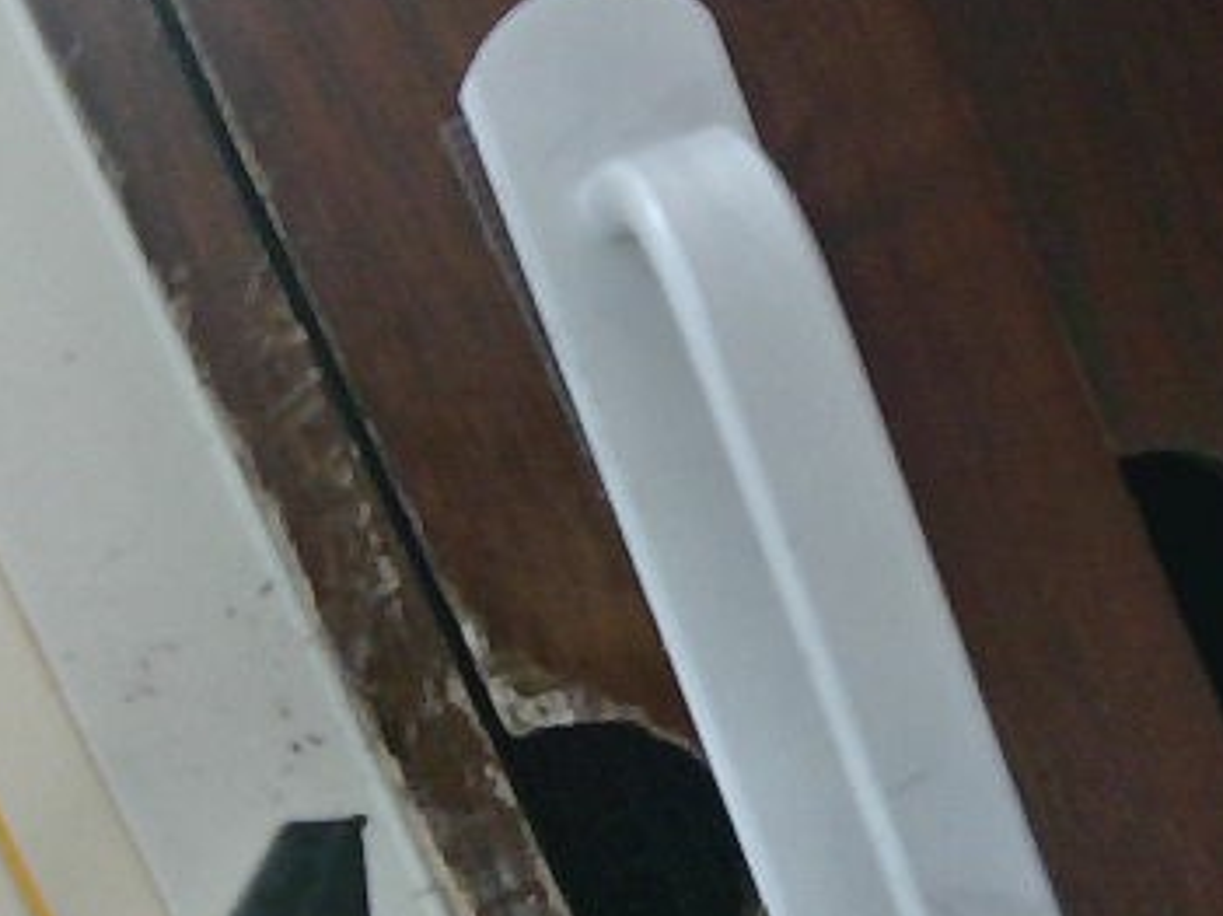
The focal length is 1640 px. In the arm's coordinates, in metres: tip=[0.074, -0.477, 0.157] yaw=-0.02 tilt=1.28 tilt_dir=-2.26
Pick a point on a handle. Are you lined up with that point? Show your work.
Handle: at (822, 739)
Where the gripper would land if lowered vertically: (884, 801)
Gap right in the image: about -0.010 m
Gap up in the image: about -0.008 m (as if seen from straight overhead; perspective puts the point's pixel above the landing spot)
Image right, in the arm's axes = (cos(yaw), sin(yaw)) = (cos(-0.02), sin(-0.02)) = (1.000, -0.020)
Image up, in the arm's axes = (-sin(yaw), cos(yaw)) = (0.020, 1.000)
Move = gap right * image right + gap up * image up = -0.010 * (1.000, -0.020) + (-0.008) * (0.020, 1.000) = (-0.010, -0.008) m
Target = tip + move = (0.074, -0.477) + (-0.010, -0.008) = (0.064, -0.485) m
Distance to move = sqrt((-0.010)^2 + (-0.008)^2) = 0.013 m
Lined up (within 0.02 m)? 0.013 < 0.02, so yes
